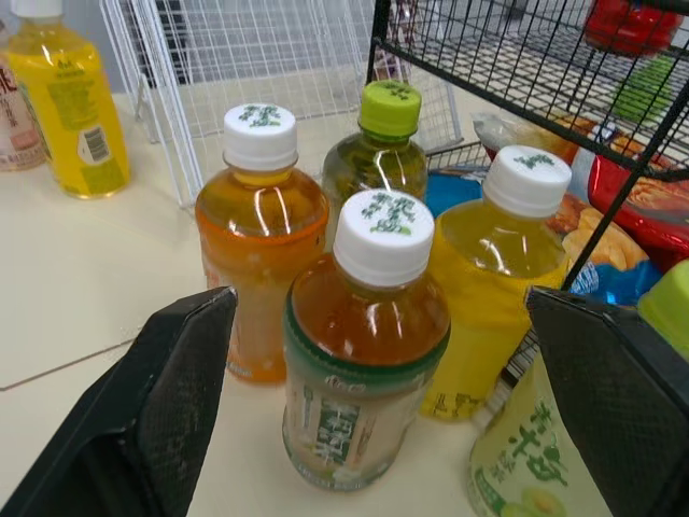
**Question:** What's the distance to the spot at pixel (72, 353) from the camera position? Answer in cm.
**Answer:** Approximately 27.0 centimetres.

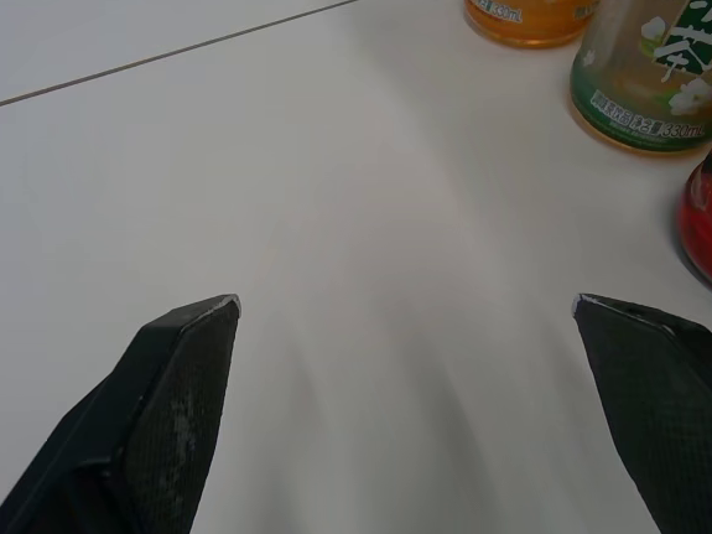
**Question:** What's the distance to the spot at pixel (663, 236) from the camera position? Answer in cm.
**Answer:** Approximately 17.0 centimetres.

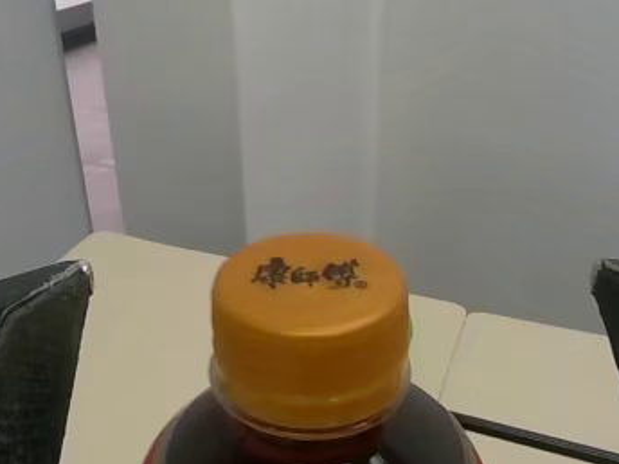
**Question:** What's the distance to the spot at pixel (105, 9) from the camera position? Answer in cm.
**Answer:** Approximately 78.9 centimetres.

